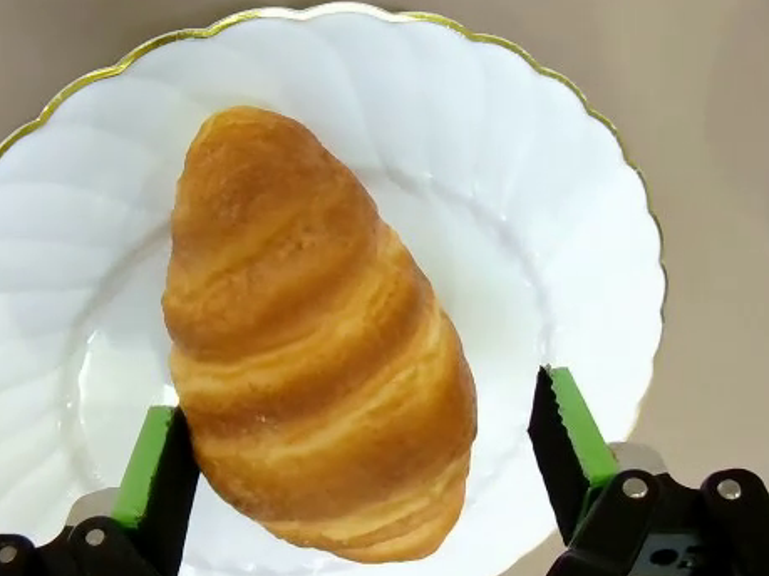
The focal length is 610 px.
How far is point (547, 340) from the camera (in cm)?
17.7
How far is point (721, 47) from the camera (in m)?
0.163
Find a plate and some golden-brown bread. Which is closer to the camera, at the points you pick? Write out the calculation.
Plate: pixel (503, 181), depth ≈ 15.2 cm
Golden-brown bread: pixel (325, 385), depth ≈ 12.1 cm
Depths: 12.1 < 15.2
Closer to the camera: golden-brown bread
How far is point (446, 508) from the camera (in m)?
0.140
